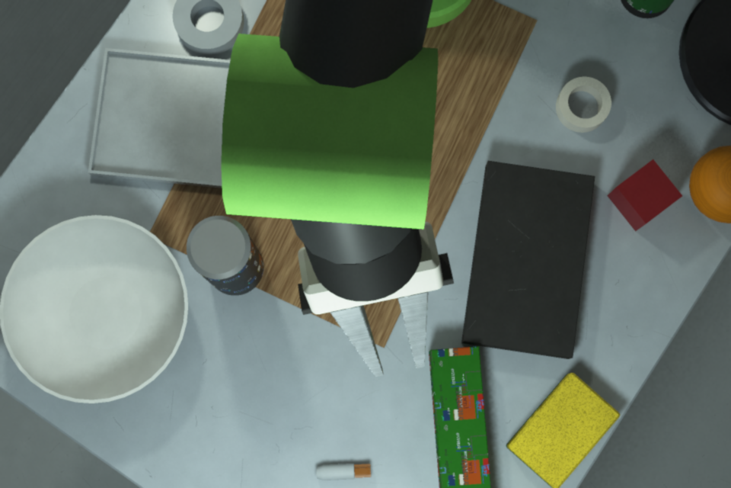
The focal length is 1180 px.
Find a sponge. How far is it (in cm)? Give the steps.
Position in the image: (563, 430)
Edge pixels: (530, 468), (595, 392)
Size in the image = sqrt((595 - 530)**2 + (468 - 392)**2) = 100 px
Real size ~ 8.9 cm
Distance from the camera = focal length * real size / size in the image = 1180 * 8.9 / 100 = 105.0 cm
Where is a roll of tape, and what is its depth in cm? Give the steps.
Position in the image: (212, 38)
Edge pixels: (174, 27), (243, 27)
Size in the image = 243 - 174 = 69 px
Real size ~ 6.5 cm
Distance from the camera = focal length * real size / size in the image = 1180 * 6.5 / 69 = 111.2 cm
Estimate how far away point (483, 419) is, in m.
1.041
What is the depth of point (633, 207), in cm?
106.3
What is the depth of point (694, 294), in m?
1.094
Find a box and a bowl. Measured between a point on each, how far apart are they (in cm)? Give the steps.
Box: pixel (528, 260), depth ~ 107.4 cm
Bowl: pixel (94, 309), depth ~ 108.9 cm
Offset in the image plane ~ 40.2 cm
Depth offset = 108.9 - 107.4 = 1.5 cm
Straight-line distance = sqrt(offset in the image plane**2 + depth offset**2) = sqrt(40.2**2 + 1.5**2) = 40.2 cm
